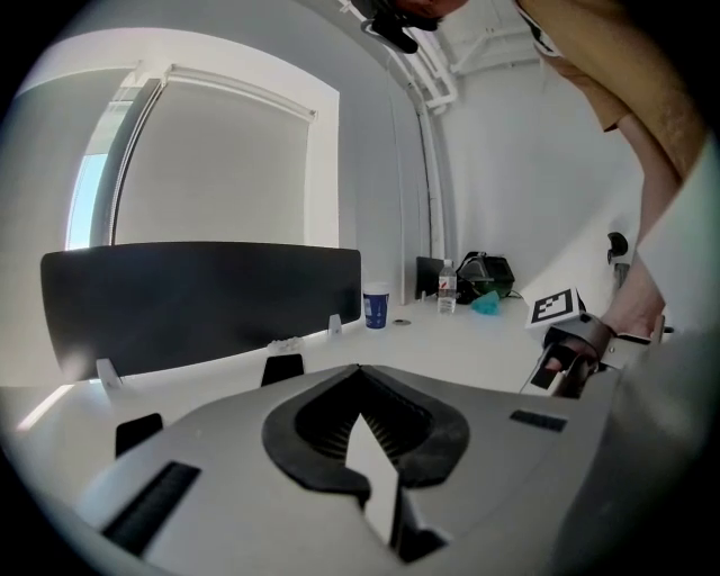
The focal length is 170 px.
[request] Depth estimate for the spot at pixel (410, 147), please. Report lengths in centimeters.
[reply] Estimated at 108.1 centimeters.
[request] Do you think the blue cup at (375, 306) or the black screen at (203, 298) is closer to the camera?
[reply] That's the black screen.
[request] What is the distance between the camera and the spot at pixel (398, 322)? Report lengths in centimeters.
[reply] Looks like 58.7 centimeters.
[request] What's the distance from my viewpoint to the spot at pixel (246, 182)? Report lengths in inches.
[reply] Close to 19.1 inches.
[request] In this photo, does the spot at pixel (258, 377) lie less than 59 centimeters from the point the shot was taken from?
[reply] Yes
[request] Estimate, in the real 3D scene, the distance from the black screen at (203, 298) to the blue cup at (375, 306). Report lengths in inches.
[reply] ~16.3 inches
